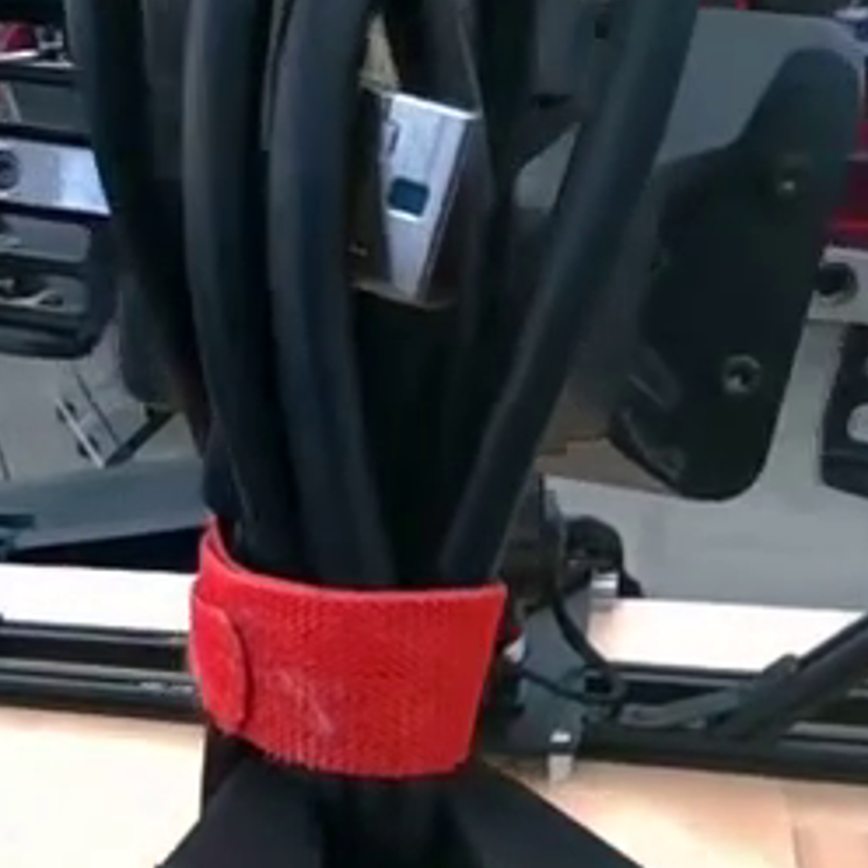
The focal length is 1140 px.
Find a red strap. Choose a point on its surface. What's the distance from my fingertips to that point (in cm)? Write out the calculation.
Where the fingertips would meet: at (373, 792), depth: about 11.0 cm
Red strap: at (344, 642), depth: about 8.7 cm
Forward = object depth - fingertip depth = 8.7 - 11.0 = -2.3 cm
Right of the fingertips: about -0.4 cm
Down from the fingertips: about -1.5 cm
Distance = sqrt(forward^2 + right^2 + down^2) = sqrt((-2.3)^2 + (-0.4)^2 + (-1.5)^2) = 2.8 cm
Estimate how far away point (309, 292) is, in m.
0.084
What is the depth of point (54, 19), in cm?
16.9
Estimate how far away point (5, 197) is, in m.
0.176
